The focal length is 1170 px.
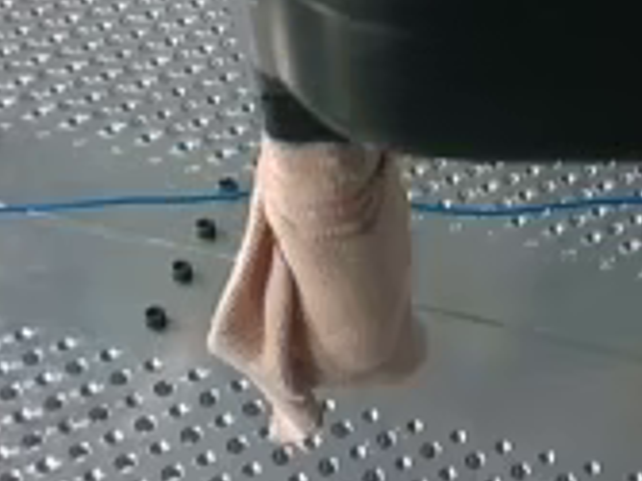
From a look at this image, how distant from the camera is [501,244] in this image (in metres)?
0.585

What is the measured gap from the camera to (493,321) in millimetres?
549

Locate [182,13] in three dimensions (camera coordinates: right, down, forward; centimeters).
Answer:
(-8.0, -13.4, 71.6)

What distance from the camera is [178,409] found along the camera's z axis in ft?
1.708

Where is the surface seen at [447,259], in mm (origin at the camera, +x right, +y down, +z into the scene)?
(62, 9, 577)

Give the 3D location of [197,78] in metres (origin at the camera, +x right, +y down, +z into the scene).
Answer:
(-0.067, -0.090, 0.675)

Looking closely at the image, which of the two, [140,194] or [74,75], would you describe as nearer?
[140,194]

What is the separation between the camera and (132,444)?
50.6 centimetres

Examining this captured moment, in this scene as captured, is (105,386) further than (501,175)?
No

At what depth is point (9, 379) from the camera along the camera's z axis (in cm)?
53.1

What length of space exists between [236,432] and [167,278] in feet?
0.314

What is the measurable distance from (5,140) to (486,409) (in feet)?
0.958

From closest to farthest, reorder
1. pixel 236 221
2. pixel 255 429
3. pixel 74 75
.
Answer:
pixel 255 429 → pixel 236 221 → pixel 74 75

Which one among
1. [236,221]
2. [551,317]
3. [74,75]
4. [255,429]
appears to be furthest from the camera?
[74,75]

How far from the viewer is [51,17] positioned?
0.710 meters

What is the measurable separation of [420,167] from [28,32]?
24.1 cm

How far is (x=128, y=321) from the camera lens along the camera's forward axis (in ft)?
1.810

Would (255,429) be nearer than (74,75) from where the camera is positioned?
Yes

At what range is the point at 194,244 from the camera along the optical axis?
0.585 metres

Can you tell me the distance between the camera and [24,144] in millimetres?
634

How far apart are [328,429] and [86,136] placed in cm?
22.5

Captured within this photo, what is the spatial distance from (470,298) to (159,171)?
0.177 metres
